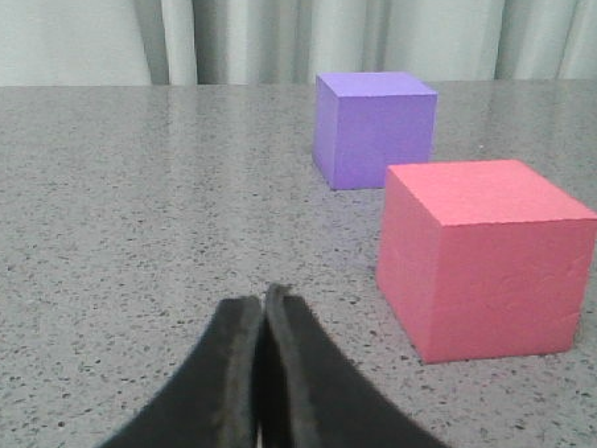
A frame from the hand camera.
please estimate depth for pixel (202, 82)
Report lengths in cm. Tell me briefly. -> The depth is 65.5 cm.
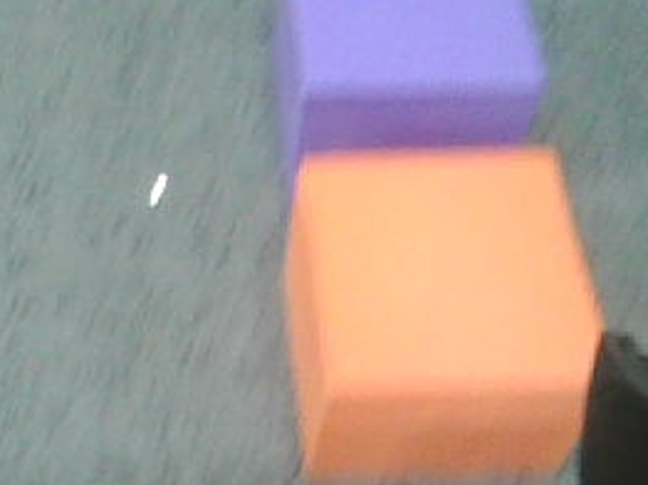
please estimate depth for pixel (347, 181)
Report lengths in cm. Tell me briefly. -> The depth is 28.7 cm.
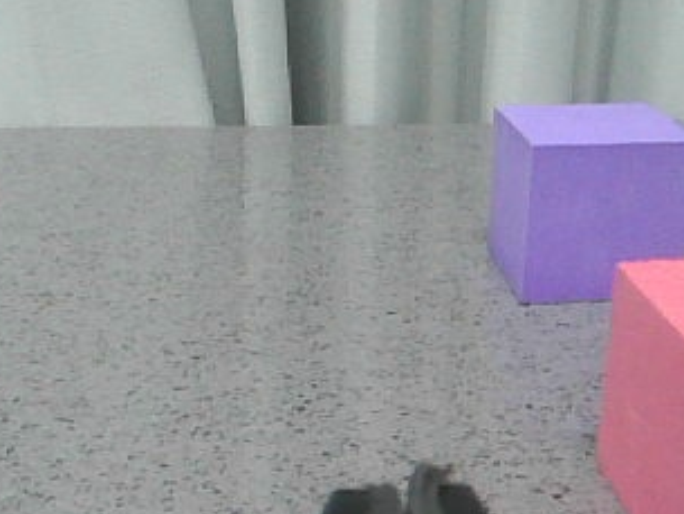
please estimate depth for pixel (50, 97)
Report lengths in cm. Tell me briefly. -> The depth is 63.4 cm.
